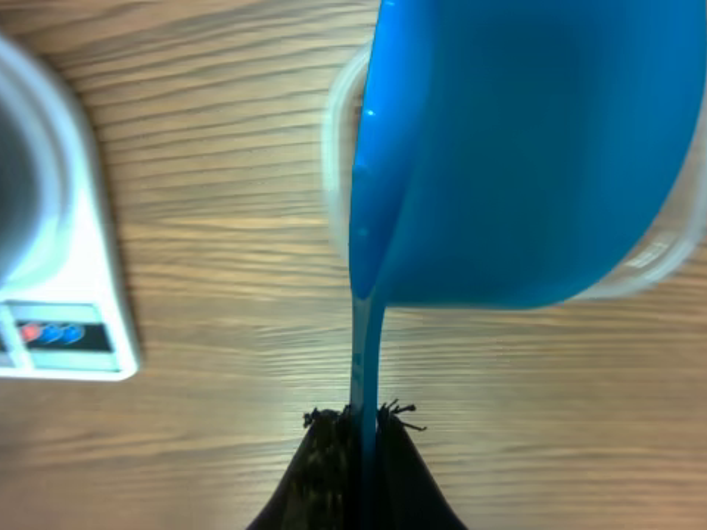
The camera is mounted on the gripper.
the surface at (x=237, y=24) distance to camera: 253 mm
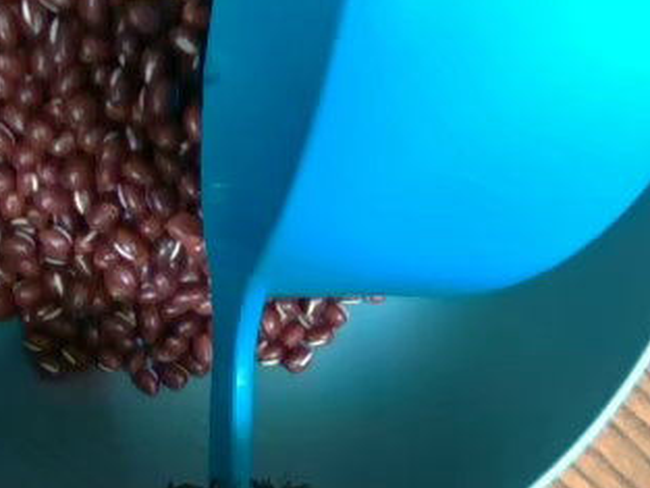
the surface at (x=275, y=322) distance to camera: 166 mm
